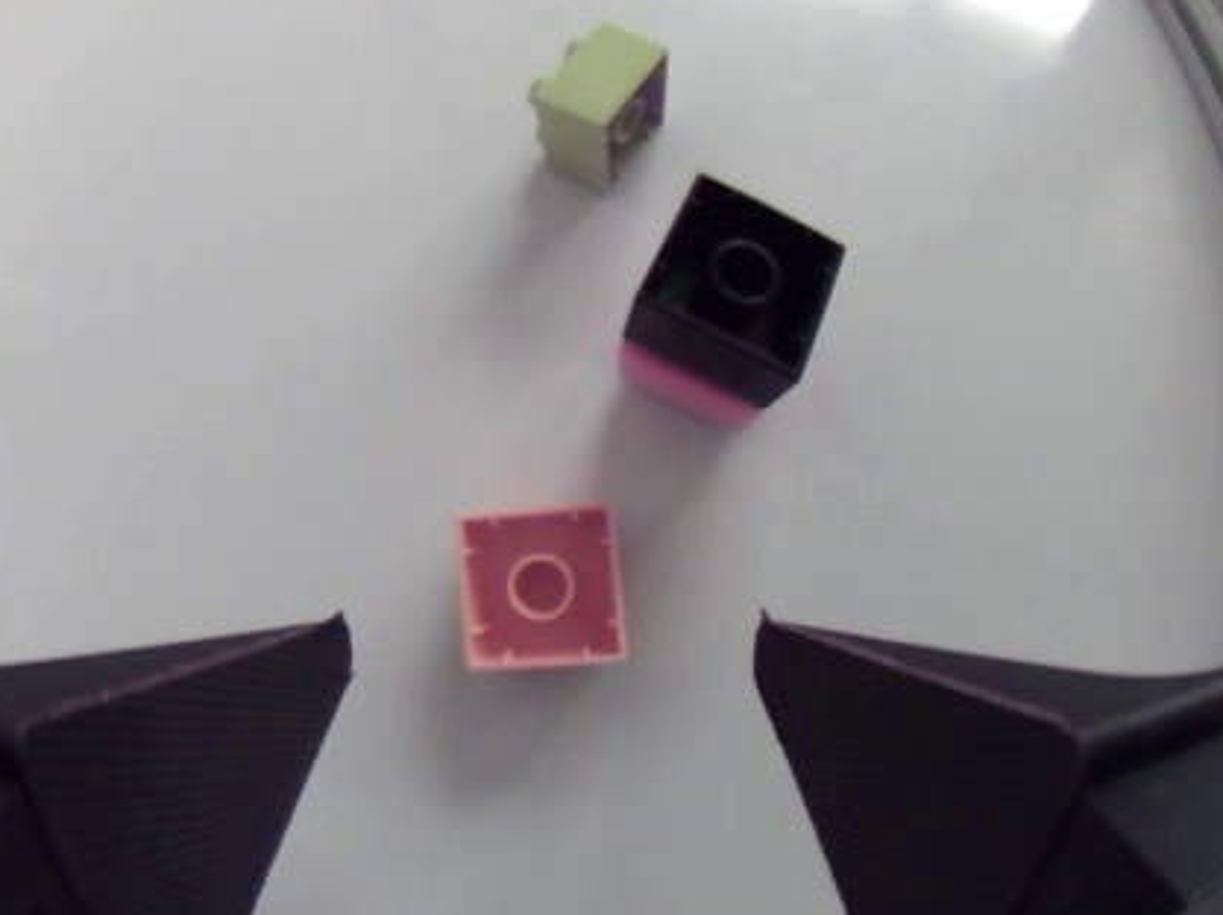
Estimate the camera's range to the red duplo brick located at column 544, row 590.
That's 132 millimeters.

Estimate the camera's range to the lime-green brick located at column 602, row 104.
That's 135 millimeters.

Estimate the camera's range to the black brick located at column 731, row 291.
That's 111 millimeters.

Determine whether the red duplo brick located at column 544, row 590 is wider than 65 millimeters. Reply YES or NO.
NO

